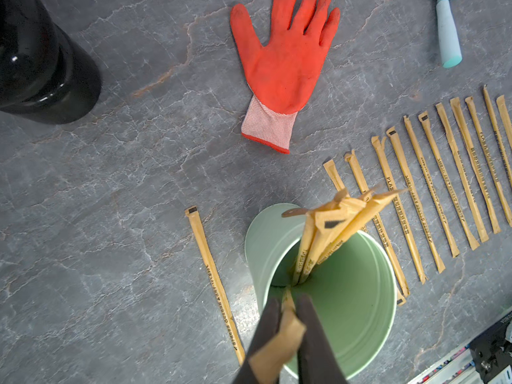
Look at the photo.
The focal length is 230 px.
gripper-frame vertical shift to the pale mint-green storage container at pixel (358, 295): down by 95 mm
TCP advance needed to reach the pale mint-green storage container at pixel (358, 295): 80 mm
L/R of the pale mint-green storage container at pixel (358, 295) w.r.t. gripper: right
